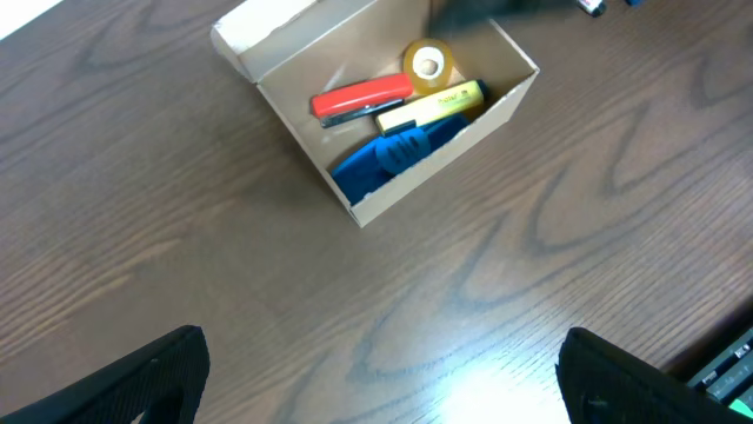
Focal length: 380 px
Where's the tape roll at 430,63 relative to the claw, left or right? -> right
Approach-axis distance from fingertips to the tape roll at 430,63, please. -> approximately 360 millimetres
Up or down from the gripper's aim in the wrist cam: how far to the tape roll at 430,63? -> up 37 millimetres
